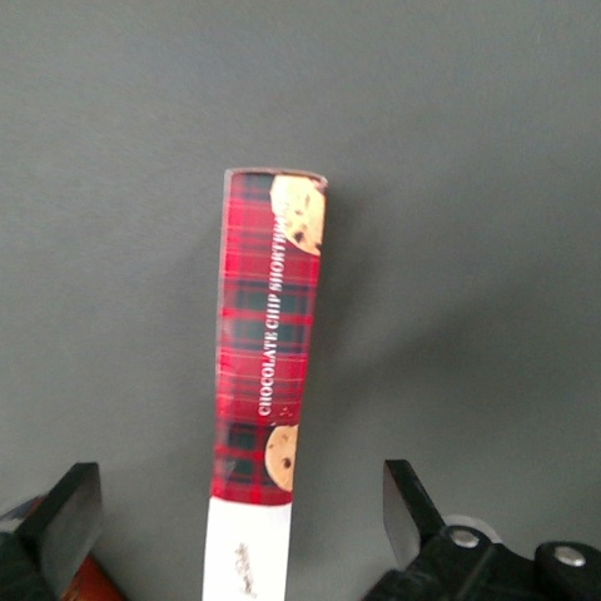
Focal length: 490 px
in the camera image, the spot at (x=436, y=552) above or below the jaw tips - Below.
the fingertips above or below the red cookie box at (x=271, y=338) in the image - Below.
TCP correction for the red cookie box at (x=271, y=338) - Right: 1.1 centimetres / up: 3.2 centimetres.
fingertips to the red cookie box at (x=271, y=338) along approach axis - 4.5 centimetres.
